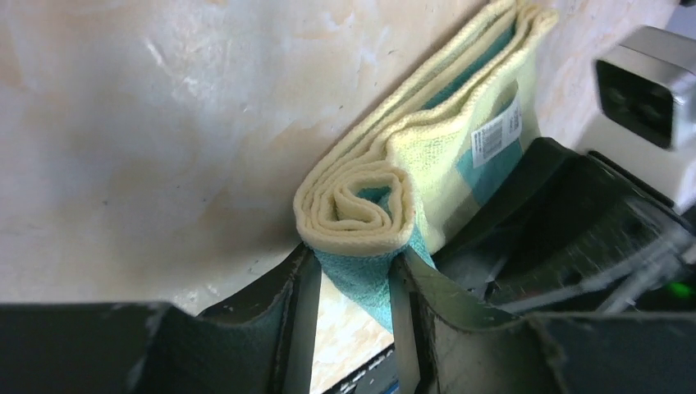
[request] Give the lateral move that would center the gripper on the barcode label seen at (499, 133). Round it.
[reply] right: 8 cm
[request] What forward advance puts the fingertips level with the barcode label seen at (499, 133)? Round it.
[reply] 6 cm
[request] right shift needed to reach the towel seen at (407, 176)?
[reply] yes
